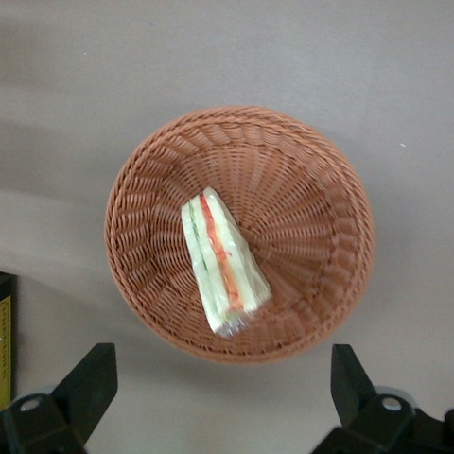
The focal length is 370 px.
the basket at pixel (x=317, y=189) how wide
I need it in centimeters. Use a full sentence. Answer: To fit around the basket at pixel (x=317, y=189), the fingers should spread 29.0 centimeters.
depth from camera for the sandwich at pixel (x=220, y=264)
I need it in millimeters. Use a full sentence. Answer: The distance between the lens and the sandwich at pixel (x=220, y=264) is 365 millimeters.
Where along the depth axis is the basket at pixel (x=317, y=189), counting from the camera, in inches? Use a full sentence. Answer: The range from the camera to the basket at pixel (x=317, y=189) is 16.6 inches.
